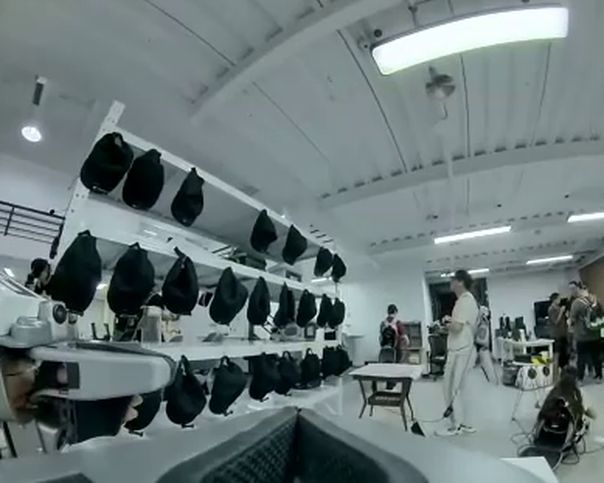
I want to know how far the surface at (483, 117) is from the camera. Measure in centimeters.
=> About 181.7 cm.
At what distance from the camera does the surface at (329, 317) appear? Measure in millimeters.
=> About 1777 mm.
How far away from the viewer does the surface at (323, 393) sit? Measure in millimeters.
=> About 1549 mm.
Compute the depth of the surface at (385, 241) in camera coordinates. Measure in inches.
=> About 183.9 in.
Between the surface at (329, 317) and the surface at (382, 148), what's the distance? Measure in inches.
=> About 71.8 in.
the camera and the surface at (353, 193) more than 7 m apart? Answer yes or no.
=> No.
